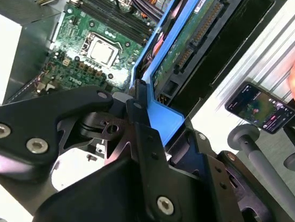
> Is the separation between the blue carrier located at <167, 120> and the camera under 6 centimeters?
No.
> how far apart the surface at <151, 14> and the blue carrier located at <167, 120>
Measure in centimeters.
Around 24.7 centimeters.
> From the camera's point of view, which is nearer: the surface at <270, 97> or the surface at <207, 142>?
The surface at <207, 142>, I think.
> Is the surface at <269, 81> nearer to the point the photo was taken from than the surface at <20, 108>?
No.
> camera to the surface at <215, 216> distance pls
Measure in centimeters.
Its depth is about 7.2 centimeters.
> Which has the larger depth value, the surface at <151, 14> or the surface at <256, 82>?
the surface at <256, 82>
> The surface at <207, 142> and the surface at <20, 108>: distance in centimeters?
I get 9.6 centimeters.
